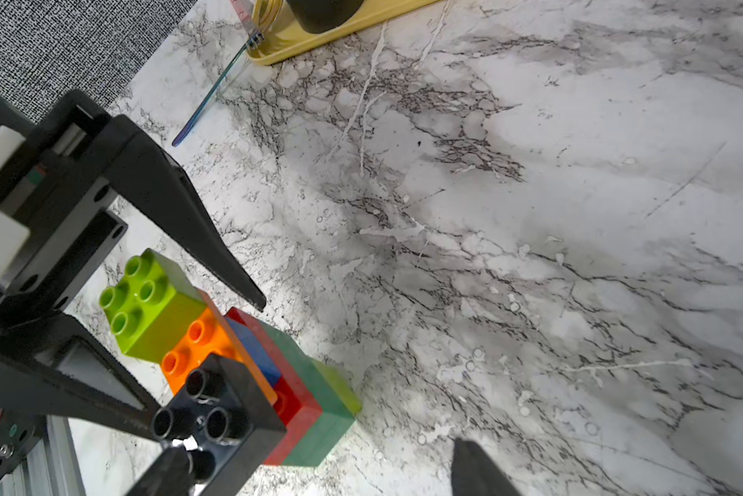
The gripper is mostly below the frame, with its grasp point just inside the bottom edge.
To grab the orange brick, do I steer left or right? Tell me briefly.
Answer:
Going by the photo, left.
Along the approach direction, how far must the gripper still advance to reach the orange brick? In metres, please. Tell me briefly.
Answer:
Still 0.07 m.
